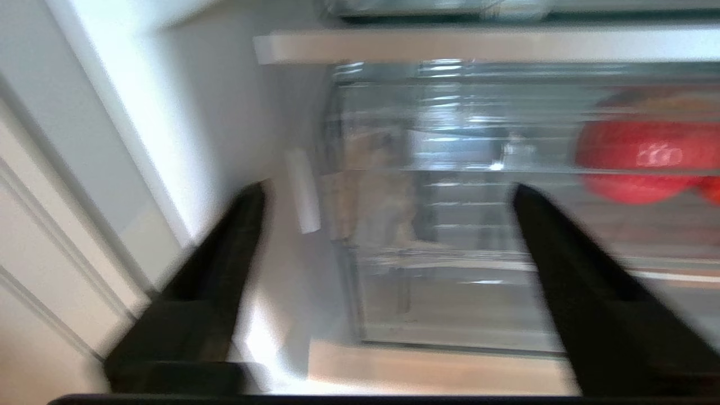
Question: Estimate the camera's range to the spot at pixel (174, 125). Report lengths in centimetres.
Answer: 10.1

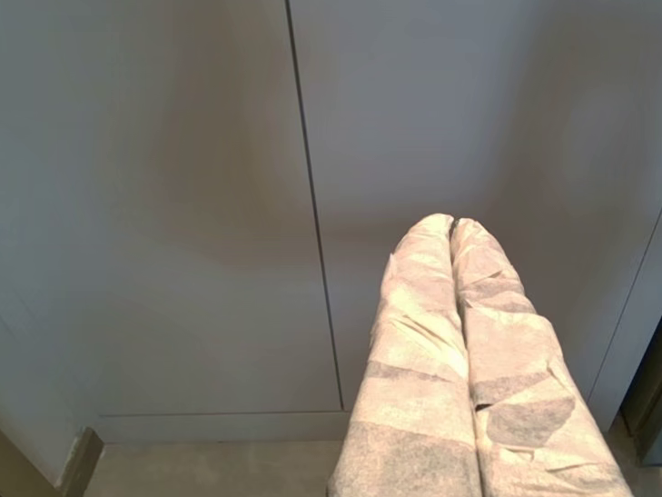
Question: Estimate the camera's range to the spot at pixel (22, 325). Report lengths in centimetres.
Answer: 93.1

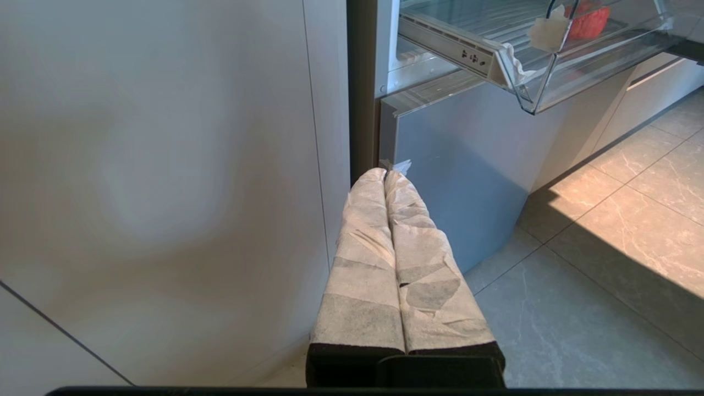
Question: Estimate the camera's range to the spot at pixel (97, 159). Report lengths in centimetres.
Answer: 44.0

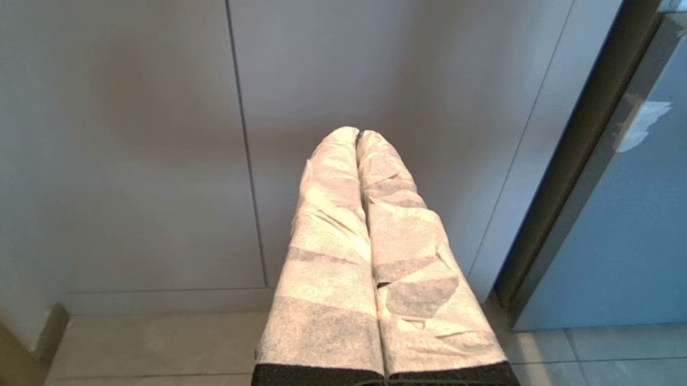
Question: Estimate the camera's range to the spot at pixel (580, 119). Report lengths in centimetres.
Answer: 84.1

